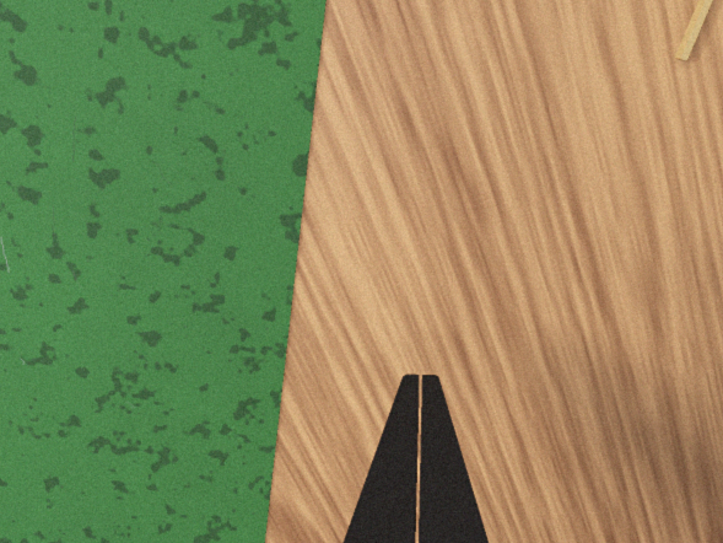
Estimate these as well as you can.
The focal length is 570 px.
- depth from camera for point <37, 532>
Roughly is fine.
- 12 in
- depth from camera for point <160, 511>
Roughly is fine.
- 11 in
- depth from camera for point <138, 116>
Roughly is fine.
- 9 in
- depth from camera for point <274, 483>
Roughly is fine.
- 11 in
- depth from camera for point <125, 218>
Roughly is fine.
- 9 in
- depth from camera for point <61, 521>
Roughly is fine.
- 12 in
